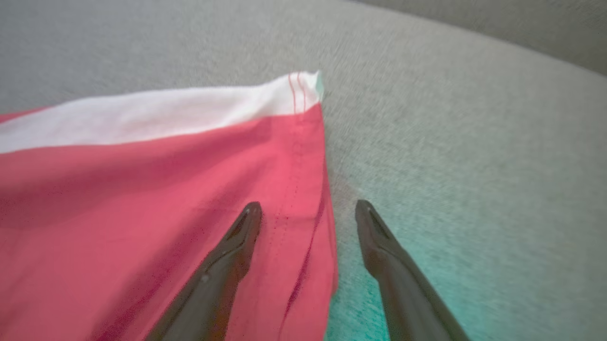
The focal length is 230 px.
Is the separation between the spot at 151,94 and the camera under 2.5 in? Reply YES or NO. NO
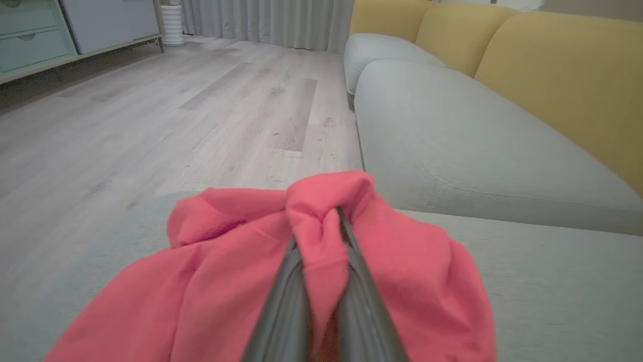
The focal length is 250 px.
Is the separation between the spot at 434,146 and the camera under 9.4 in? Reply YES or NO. NO
